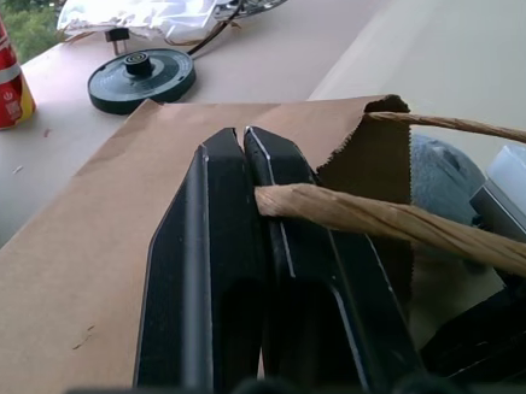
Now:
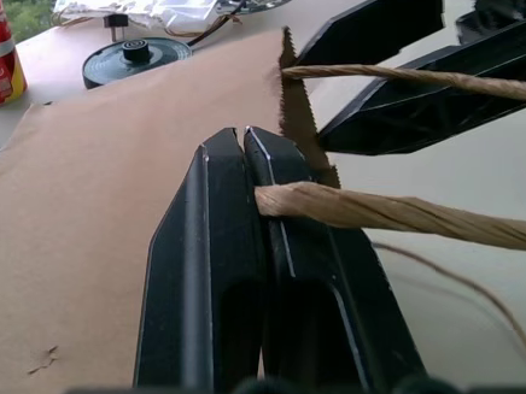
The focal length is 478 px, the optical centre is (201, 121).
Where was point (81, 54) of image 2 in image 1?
[86, 70]
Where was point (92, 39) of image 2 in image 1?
[95, 53]
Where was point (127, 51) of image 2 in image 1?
[129, 65]
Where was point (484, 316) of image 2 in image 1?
hidden
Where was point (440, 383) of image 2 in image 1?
on the gripper
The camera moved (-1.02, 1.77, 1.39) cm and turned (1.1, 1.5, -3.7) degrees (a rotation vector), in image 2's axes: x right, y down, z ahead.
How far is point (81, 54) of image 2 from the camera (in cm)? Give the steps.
Match in image 1: (86, 70)
Lens distortion: small
With the camera's turn undone = (86, 70) rotated by (-1.1, -1.5, 3.7) degrees = (76, 71)
Disparity in y = 71 - 54 = 17 px
Pixels from centre = 71 - 121 = -50 px
Depth = (focal length * move down - pixels from centre * move ahead) / disparity = (478 * 1.77 - (-50) * 1.39) / 17 = (846.06 - (-69.5)) / 17 = 915.56 / 17 = 53.9 cm
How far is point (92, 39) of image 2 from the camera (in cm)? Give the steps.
Match in image 1: (95, 53)
Lens distortion: small
With the camera's turn undone = (95, 53) rotated by (-1.1, -1.5, 3.7) degrees = (86, 55)
Disparity in y = 55 - 39 = 16 px
Pixels from centre = 55 - 121 = -66 px
Depth = (focal length * move down - pixels from centre * move ahead) / disparity = (478 * 1.77 - (-66) * 1.39) / 16 = (846.06 - (-91.74)) / 16 = 937.8 / 16 = 58.6 cm
